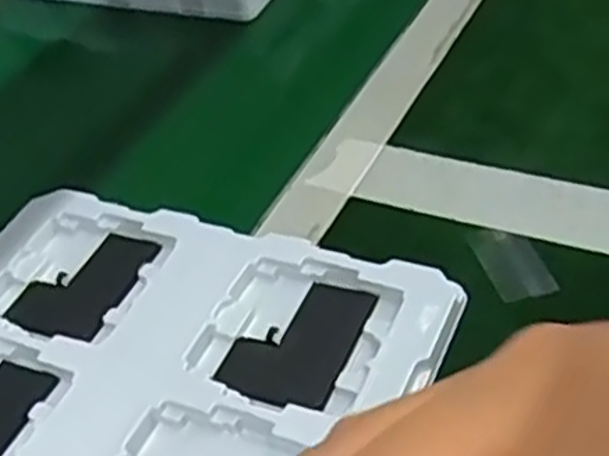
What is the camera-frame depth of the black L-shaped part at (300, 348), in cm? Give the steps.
Edges: (327, 284), (265, 404)
True span across the line of sight ≈ 6.9 cm
Span in the image = √((327 - 265)² + (404 - 284)²) = 135 px
Focal length ≈ 860 px
Distance = focal length · true span / span in the image = 860 · 6.9 / 135 = 44.0 cm
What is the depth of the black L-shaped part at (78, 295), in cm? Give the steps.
Edges: (5, 317), (159, 245)
True span across the line of sight ≈ 9.7 cm
Span in the image = √((159 - 5)² + (317 - 245)²) = 170 px
Distance = focal length · true span / span in the image = 860 · 9.7 / 170 = 49.1 cm
